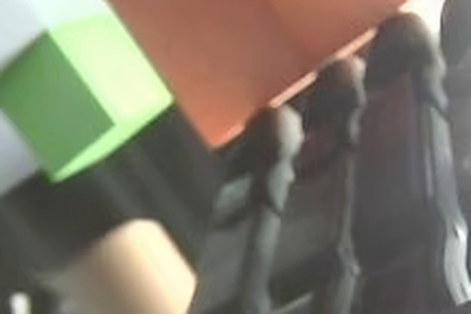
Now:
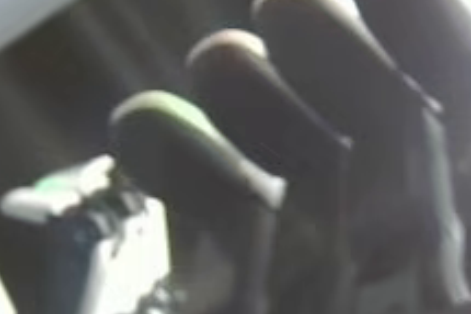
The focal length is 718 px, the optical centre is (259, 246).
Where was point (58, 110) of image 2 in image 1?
[64, 238]
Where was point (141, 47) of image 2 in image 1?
[143, 184]
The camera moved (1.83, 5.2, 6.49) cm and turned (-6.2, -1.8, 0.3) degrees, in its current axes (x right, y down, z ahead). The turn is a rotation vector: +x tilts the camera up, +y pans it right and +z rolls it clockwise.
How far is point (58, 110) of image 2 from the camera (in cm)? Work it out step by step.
Same point in image 1: (64, 238)
Lens distortion: small
Corrected for the turn = (64, 238) rotated by (6.2, 1.8, -0.3) degrees = (87, 161)
Disparity in y = 161 − 110 = 51 px
Pixels from centre = 161 − 246 = -85 px
Depth = (focal length × move down − pixels from centre × move ahead) / disparity = (718 × 5.2 − (-85) × 6.49) / 51 = (3733.6 − (-551.65)) / 51 = 4285.25 / 51 = 84.0 cm
